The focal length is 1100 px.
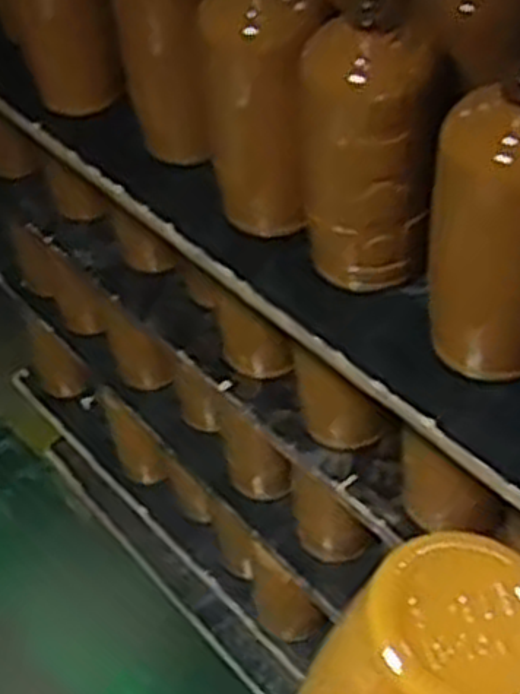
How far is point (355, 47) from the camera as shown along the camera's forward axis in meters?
0.636

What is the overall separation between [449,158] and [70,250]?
1.907 ft

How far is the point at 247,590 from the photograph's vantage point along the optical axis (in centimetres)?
129.0

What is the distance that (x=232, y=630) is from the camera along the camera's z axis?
1.474m

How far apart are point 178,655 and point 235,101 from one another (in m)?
0.965

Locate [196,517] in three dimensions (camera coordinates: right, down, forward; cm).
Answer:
(-7.8, 21.0, 133.7)

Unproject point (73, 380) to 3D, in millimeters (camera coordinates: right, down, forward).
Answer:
(-258, 47, 1508)

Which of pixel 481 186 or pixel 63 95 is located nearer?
pixel 481 186

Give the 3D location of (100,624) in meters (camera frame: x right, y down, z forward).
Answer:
(-0.229, 0.399, 1.549)

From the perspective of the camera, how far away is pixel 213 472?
1154 millimetres

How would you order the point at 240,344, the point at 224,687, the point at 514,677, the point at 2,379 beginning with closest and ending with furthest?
1. the point at 514,677
2. the point at 240,344
3. the point at 224,687
4. the point at 2,379

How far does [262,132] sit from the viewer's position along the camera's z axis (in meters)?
0.723

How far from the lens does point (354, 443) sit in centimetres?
90.0

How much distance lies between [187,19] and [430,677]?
20.35 inches

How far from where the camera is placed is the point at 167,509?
4.460ft

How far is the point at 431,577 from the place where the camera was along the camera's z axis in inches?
16.46

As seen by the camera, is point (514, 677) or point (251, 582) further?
point (251, 582)

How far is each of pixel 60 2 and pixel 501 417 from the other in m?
0.450

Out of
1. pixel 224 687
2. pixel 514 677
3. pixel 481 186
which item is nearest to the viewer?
pixel 514 677

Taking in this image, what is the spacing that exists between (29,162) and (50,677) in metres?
0.784

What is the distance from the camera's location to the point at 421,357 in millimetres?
695

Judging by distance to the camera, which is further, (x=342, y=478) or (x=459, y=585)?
(x=342, y=478)

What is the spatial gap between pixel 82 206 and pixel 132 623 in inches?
27.17
